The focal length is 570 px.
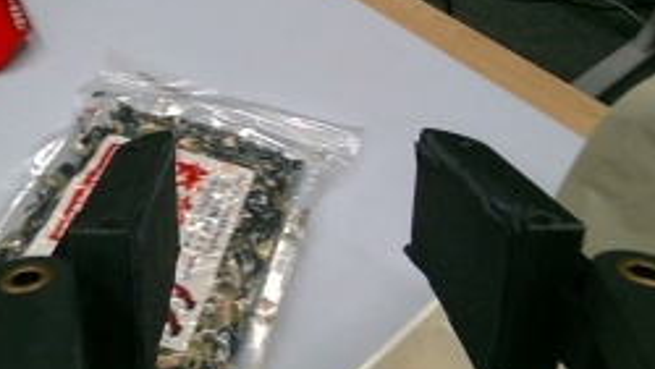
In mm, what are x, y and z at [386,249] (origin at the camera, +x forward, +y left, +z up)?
(348, -33, -38)

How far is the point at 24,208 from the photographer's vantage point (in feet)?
1.01

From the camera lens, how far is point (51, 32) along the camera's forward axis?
0.42 m

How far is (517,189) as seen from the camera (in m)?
0.08

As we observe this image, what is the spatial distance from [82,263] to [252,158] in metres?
0.29

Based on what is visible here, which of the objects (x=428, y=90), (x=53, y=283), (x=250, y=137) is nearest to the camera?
(x=53, y=283)

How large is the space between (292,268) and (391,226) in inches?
2.74

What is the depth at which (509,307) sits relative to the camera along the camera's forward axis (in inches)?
3.04

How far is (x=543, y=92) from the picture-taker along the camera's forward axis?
1.605 feet

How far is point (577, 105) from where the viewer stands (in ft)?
1.59

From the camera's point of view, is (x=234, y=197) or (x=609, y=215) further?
(x=234, y=197)

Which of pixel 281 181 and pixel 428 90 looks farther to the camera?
pixel 428 90

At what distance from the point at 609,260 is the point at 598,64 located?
1757 millimetres

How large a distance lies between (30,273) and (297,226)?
268 millimetres

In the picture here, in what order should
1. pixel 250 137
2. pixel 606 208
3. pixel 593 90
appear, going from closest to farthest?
pixel 606 208 < pixel 250 137 < pixel 593 90

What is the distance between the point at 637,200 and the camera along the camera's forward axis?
252 mm

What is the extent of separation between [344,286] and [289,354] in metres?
0.05

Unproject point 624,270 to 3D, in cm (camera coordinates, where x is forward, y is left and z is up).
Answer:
(7.2, -3.4, -1.0)

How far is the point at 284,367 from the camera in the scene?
29.2cm

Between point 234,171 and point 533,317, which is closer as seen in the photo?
point 533,317

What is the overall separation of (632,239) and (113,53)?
1.163ft

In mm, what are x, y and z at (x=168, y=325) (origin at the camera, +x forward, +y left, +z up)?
(281, 79, -70)

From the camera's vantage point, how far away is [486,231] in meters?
0.08
